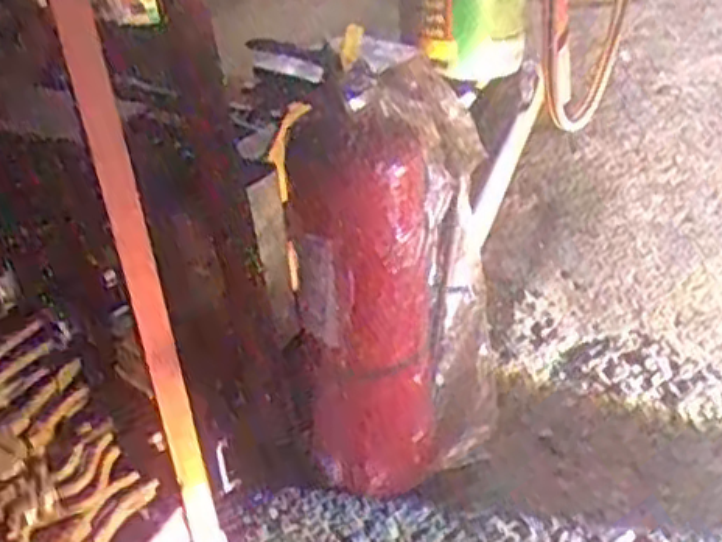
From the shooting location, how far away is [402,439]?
45.55 inches

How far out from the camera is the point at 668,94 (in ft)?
7.545

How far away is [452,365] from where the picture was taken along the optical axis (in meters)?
1.157

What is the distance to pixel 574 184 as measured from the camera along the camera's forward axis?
189.0 cm

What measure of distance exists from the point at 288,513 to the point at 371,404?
0.158 m

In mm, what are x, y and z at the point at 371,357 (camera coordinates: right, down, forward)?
(12, 100, 1125)

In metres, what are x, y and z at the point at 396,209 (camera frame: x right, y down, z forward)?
(0.036, -0.064, 1.014)

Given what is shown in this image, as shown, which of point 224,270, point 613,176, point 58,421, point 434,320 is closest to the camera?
point 58,421

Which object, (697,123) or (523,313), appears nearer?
(523,313)

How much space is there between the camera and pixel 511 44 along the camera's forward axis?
2368mm

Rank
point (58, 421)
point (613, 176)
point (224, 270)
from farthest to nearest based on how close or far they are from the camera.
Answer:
point (613, 176) → point (224, 270) → point (58, 421)

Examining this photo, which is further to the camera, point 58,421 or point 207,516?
point 207,516

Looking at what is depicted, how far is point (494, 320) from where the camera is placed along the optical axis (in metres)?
1.421

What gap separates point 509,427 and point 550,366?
0.176 m

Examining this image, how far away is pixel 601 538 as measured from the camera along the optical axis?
1.074 meters

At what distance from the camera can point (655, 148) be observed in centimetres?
203.6

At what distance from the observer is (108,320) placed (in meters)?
0.857

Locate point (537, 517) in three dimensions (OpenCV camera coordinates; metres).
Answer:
(0.199, 0.278, 1.096)

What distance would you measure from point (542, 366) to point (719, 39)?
159.4 cm

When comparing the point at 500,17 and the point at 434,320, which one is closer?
the point at 434,320

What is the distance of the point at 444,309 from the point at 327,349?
14.3cm

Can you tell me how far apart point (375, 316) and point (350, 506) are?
9.08 inches

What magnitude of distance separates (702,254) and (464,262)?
62.7 cm
